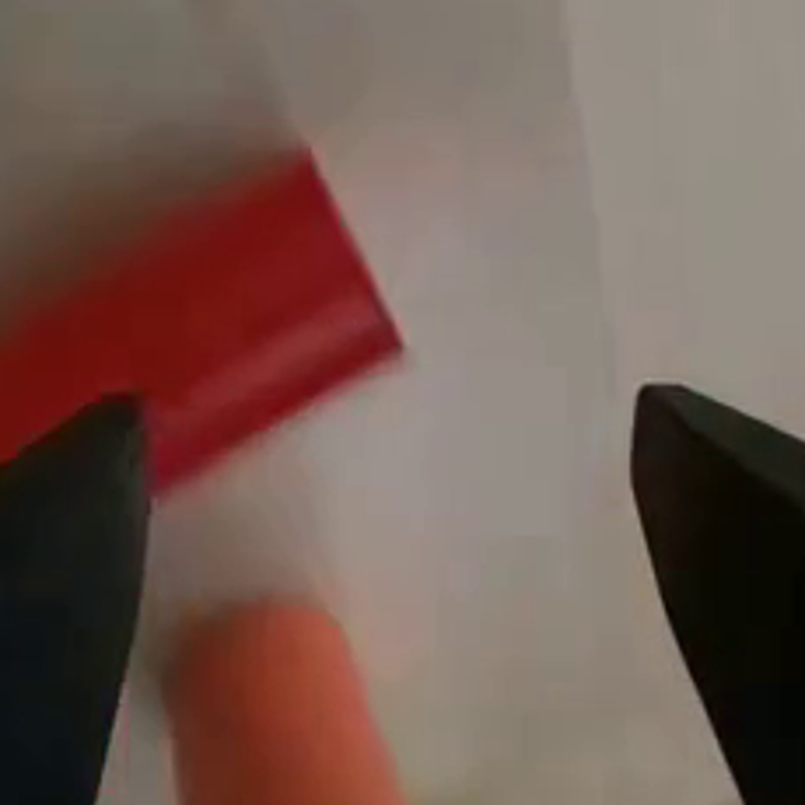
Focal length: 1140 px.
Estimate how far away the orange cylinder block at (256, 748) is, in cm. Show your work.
Real size: about 3.0 cm
Edges: (175, 759), (380, 732)
Apparent size = sqrt((380 - 175)^2 + (759 - 732)^2) = 207 px
Distance = focal length * real size / apparent size = 1140 * 3.0 / 207 = 16.5 cm
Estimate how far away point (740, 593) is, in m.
0.088
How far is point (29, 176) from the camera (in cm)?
14.5
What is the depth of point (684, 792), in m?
0.196
